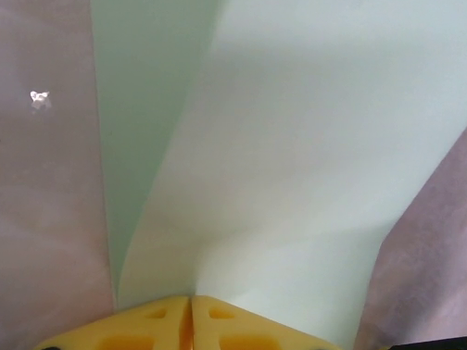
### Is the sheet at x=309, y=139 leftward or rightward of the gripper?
right

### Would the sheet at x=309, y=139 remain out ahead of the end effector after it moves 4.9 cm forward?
No

